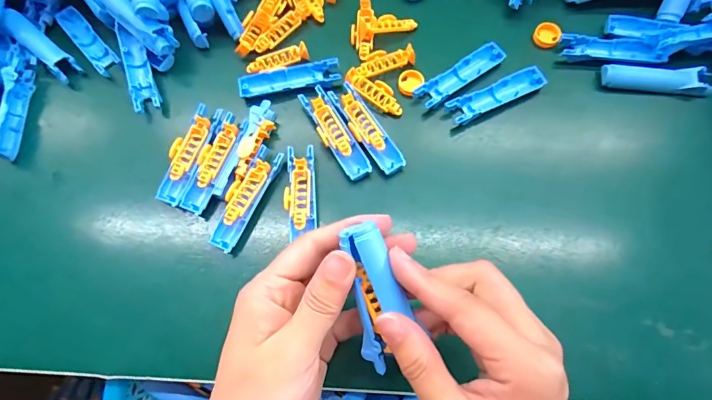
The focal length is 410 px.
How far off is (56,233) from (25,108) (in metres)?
0.10

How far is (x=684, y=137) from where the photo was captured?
0.31m

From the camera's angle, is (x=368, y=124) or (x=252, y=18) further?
(x=252, y=18)

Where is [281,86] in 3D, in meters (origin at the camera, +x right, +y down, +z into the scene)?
(-0.057, -0.087, 0.315)

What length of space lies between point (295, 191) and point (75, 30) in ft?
0.80

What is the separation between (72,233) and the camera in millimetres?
332

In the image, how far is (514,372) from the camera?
165 mm

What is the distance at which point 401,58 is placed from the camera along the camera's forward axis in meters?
0.31

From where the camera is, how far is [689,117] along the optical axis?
1.019 ft

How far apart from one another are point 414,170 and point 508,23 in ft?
0.47

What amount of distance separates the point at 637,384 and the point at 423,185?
0.602 feet

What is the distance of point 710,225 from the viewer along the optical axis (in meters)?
0.31

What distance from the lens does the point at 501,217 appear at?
327 millimetres

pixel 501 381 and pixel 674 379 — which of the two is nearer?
pixel 501 381

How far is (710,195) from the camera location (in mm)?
307

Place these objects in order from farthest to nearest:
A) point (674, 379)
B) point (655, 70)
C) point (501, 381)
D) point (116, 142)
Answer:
point (116, 142) > point (655, 70) > point (674, 379) > point (501, 381)

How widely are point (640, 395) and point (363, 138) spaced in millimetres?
232

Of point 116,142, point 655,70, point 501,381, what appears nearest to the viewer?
point 501,381

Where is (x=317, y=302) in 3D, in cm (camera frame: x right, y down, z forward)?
(-1.8, 4.8, 19.1)

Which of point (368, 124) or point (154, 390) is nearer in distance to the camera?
point (368, 124)

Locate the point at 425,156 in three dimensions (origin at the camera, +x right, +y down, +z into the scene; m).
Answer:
(0.054, -0.034, 0.323)

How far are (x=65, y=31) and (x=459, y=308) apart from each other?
0.38 m

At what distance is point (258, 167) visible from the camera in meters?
0.28
